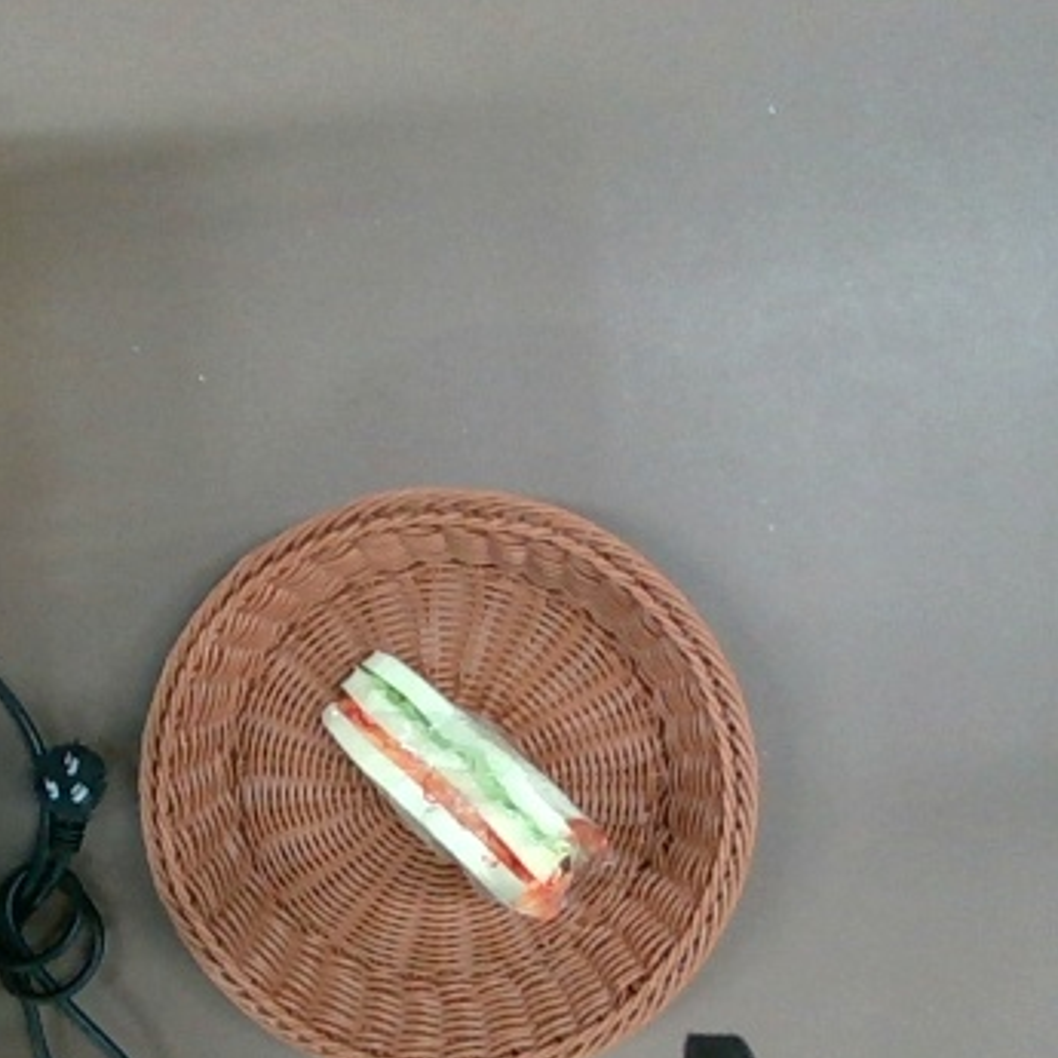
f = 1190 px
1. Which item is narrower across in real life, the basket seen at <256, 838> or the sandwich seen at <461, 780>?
The sandwich.
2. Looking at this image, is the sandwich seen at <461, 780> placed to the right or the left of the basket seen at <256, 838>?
Right.
